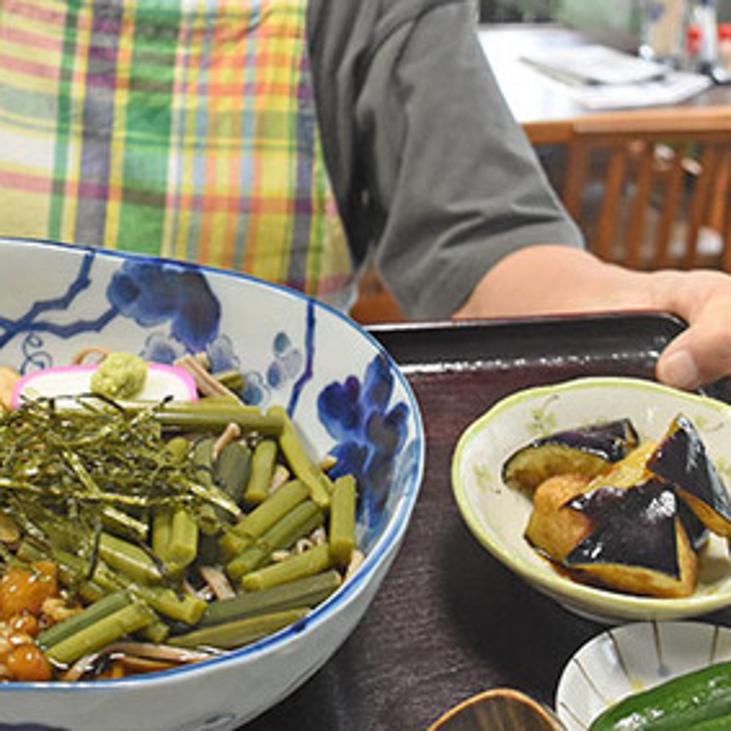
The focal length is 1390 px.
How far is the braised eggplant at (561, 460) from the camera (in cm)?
98.3
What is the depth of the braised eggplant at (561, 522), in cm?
90.1
